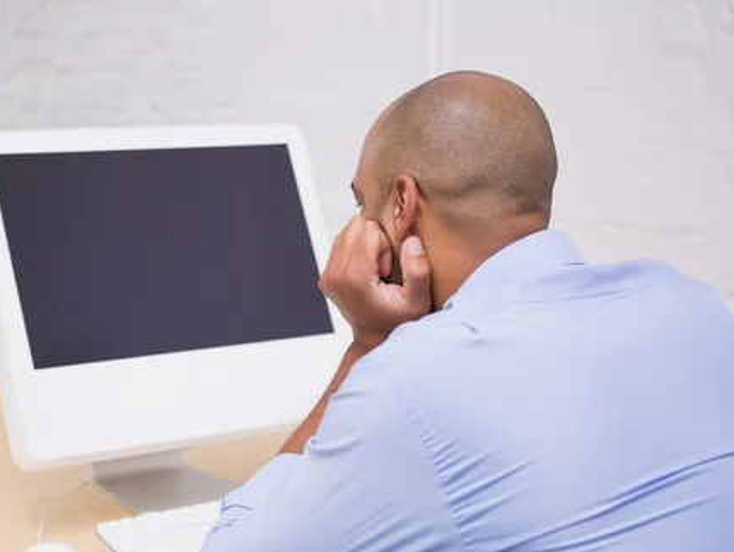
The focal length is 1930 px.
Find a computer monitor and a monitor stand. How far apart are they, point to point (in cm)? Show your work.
Computer monitor: pixel (147, 294), depth ≈ 217.4 cm
Monitor stand: pixel (157, 482), depth ≈ 228.6 cm
Difference across the image ≈ 22.0 cm
Depth difference = 228.6 - 217.4 = 11.2 cm
Straight-line distance = sqrt(difference across the image^2 + depth difference^2) = sqrt(22.0^2 + 11.2^2) = 24.7 cm
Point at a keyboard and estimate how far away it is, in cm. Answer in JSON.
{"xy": [159, 540], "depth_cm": 204.8}
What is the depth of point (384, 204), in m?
1.839
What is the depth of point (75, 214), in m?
2.147
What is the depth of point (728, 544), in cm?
168.2
